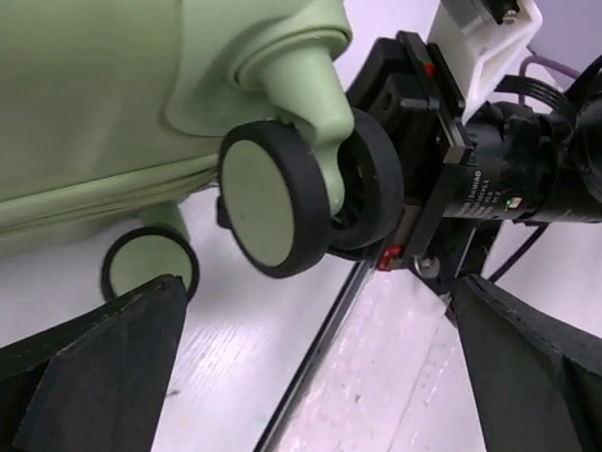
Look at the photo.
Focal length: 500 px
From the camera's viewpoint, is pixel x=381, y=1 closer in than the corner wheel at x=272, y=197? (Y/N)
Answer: N.
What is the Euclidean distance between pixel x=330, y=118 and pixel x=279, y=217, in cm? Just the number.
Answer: 4.1
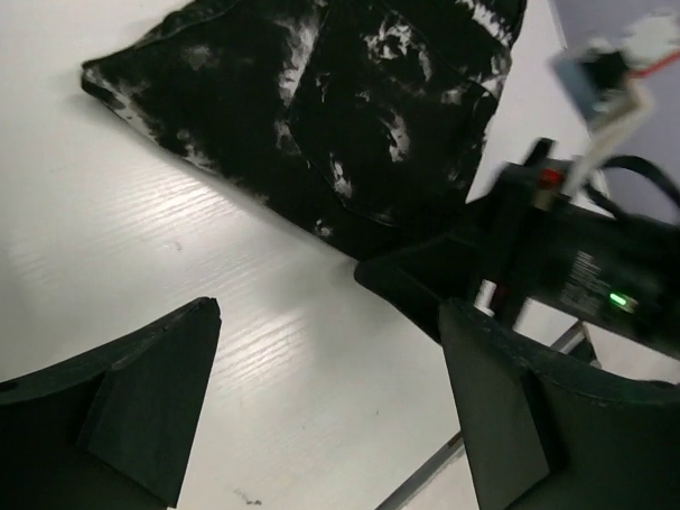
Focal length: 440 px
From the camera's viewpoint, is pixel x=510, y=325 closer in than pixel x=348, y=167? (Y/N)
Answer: Y.
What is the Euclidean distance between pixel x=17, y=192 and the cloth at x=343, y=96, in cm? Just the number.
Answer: 21.7
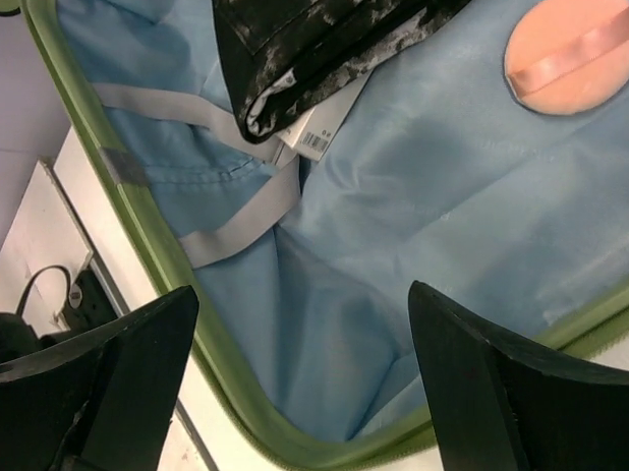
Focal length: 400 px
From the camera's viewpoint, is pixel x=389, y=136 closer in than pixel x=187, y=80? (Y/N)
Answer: Y.
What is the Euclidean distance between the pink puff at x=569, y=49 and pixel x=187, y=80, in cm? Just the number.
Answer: 29.6
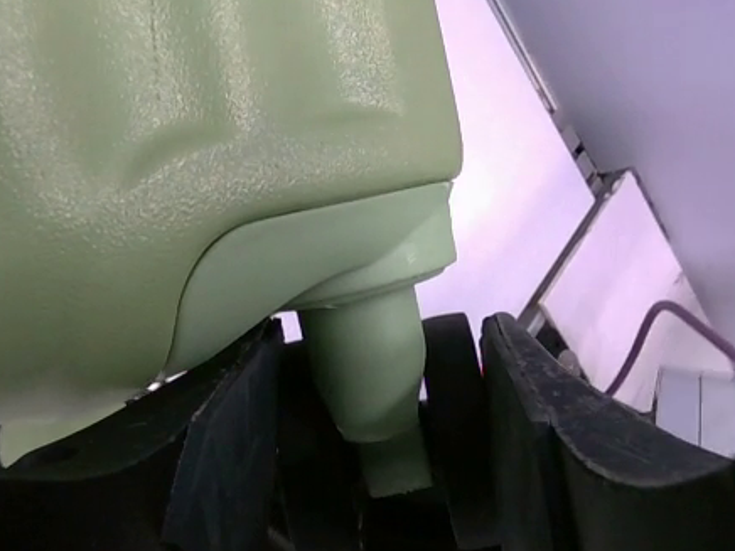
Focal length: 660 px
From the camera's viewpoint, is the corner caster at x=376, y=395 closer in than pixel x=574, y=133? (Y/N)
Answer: Y.
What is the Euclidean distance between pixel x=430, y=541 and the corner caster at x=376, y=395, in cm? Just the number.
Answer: 8.6
